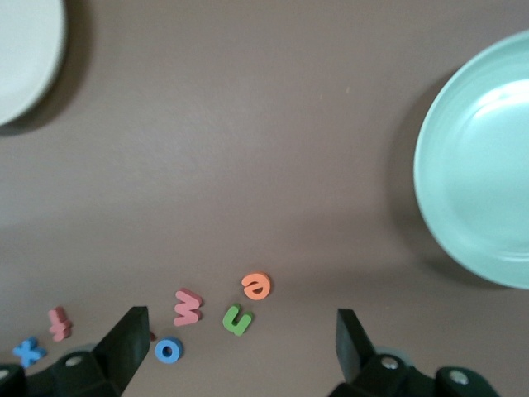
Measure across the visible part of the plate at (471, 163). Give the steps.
Physical size ≈ 16.6 cm
Opposite edges: (471, 59), (471, 270)
Size in pixels = 270 − 59 = 211 px
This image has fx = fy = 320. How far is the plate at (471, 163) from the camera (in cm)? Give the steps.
Distance = focal length × physical size ÷ size in pixels = 320 × 16.6 ÷ 211 = 25.2 cm
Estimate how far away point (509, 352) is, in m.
0.284
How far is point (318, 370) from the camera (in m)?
0.307
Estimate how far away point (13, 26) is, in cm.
30.2
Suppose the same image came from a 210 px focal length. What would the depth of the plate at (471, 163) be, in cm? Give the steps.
Distance = focal length × physical size ÷ size in pixels = 210 × 16.6 ÷ 211 = 16.5 cm
